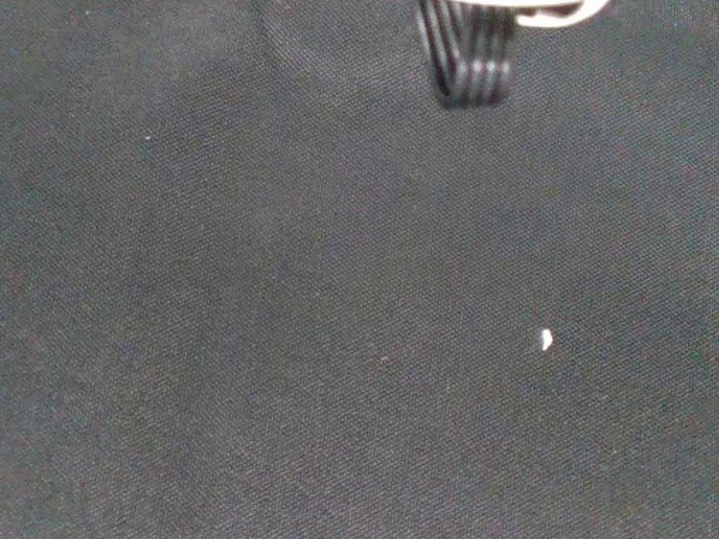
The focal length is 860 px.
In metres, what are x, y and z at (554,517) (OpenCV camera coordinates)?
(0.042, 0.053, 0.187)

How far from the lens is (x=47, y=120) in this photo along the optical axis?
19.0 cm

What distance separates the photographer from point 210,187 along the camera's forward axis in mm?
191

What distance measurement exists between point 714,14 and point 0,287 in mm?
174

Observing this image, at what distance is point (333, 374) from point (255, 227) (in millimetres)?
37

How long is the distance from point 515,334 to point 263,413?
0.058m

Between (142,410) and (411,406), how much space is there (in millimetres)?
57

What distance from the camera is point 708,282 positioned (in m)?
0.198

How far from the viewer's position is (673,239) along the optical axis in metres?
0.199

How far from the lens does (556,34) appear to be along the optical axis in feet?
0.668

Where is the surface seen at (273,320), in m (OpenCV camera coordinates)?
(-0.019, 0.011, 0.188)

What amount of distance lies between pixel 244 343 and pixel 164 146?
0.156 feet

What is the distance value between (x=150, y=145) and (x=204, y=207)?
0.061ft

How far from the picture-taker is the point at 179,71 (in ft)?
0.639

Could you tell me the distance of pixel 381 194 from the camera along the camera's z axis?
0.638 feet

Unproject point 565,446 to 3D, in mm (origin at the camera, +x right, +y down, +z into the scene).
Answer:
(45, 39, 189)

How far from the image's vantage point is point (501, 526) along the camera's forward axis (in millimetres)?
185

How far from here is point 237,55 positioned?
0.196 metres
